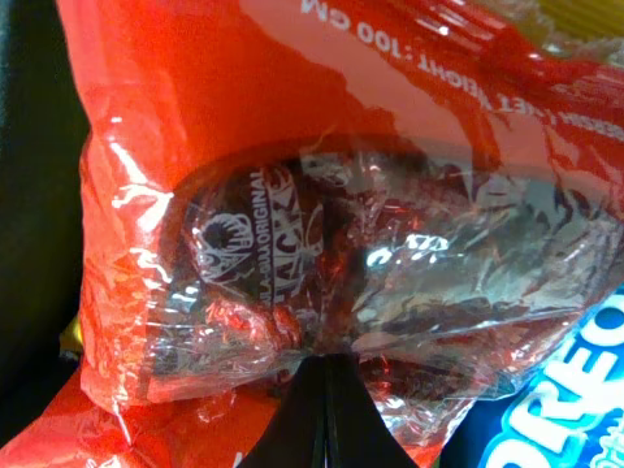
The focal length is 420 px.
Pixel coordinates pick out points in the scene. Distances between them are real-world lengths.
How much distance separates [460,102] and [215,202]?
0.047 m

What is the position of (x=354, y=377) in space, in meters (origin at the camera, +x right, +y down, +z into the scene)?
(0.008, 0.027, 0.079)

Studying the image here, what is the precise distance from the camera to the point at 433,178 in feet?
0.246

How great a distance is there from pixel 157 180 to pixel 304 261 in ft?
0.097

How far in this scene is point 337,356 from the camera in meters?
0.090

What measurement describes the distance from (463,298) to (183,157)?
6.2 centimetres

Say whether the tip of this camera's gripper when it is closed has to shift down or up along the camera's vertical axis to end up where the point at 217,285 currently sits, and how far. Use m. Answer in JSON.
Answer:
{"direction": "up", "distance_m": 0.025}

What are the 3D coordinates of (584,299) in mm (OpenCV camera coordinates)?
(61, 15, 93)

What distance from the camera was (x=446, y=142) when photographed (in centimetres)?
7.4

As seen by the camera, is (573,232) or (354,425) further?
(573,232)

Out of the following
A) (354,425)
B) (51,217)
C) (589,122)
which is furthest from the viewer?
(51,217)

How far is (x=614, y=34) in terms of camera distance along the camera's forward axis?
4.54 inches

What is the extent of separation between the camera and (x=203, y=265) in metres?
0.075

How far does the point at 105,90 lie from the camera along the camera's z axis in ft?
0.218

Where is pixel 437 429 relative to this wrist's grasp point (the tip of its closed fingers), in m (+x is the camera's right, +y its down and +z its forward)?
(0.033, 0.018, 0.018)

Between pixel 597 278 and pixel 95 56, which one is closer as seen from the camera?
pixel 95 56

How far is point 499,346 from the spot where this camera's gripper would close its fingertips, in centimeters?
4.6

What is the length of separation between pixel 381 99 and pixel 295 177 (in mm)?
20

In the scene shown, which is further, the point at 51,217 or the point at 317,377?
the point at 51,217

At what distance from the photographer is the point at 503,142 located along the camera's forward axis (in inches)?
3.02

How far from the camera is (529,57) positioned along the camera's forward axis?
3.42 inches

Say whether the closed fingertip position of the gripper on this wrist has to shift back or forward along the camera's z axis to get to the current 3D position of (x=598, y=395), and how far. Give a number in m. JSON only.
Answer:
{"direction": "forward", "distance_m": 0.024}

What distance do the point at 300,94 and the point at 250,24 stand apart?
0.043 ft

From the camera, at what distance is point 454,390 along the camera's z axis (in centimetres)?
10.9

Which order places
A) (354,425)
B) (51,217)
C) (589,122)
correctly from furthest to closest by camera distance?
(51,217) → (589,122) → (354,425)

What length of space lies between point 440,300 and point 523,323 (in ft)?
0.083

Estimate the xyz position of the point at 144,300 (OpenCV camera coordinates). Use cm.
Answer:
(-3.1, 1.2, 7.9)
